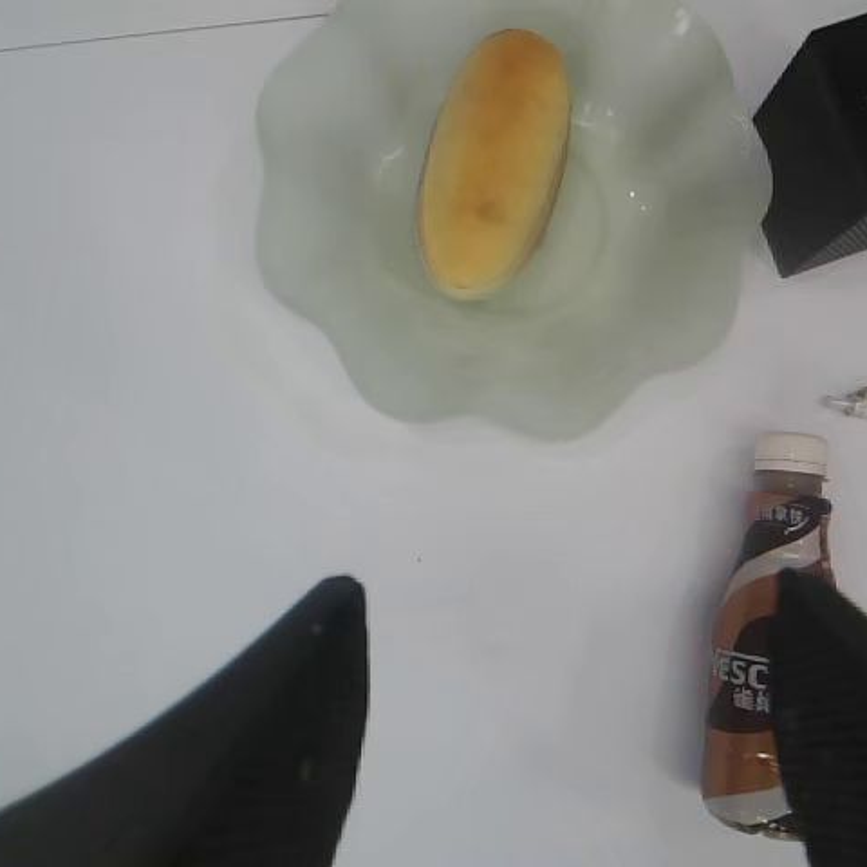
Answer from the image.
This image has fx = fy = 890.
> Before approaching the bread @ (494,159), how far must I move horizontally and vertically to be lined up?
Needs 0.028 m to the left and 0.036 m up to point at the bread @ (494,159).
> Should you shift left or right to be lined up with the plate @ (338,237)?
Left, no doubt.
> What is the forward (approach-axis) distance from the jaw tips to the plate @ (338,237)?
0.294 m ahead.
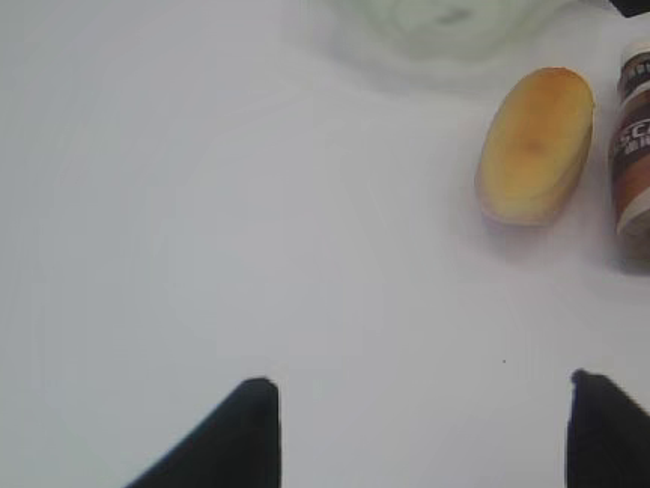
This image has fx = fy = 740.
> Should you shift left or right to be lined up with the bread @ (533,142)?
Right, no doubt.
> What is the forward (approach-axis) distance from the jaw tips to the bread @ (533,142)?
0.296 m ahead.
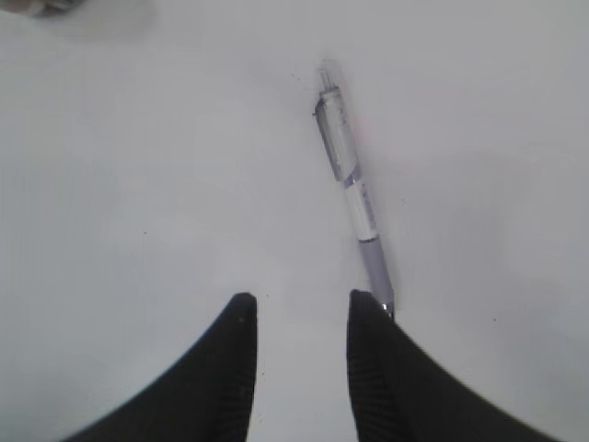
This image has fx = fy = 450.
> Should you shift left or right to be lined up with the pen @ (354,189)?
Right, no doubt.
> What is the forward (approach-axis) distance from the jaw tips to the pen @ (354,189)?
0.128 m ahead.
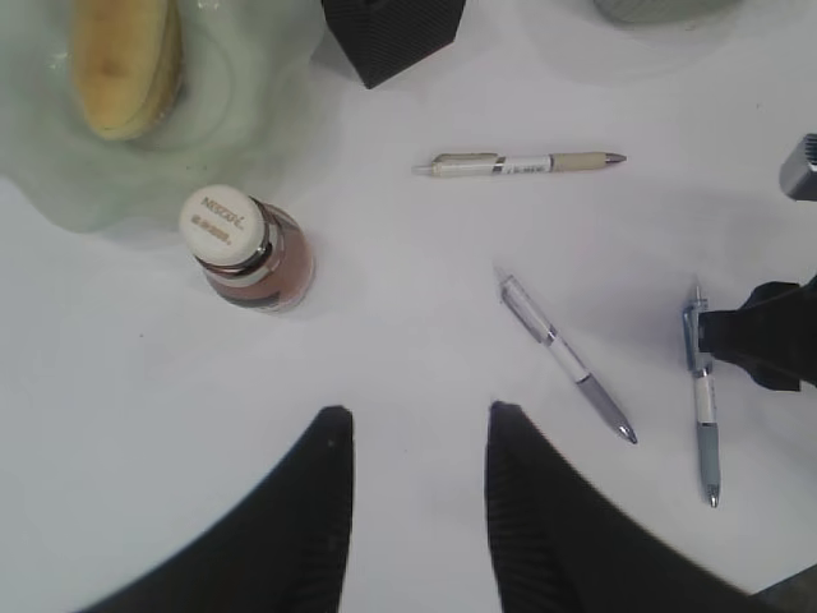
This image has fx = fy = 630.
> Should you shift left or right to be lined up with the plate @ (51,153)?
Left, no doubt.
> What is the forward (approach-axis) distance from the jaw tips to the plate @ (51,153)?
0.287 m ahead.
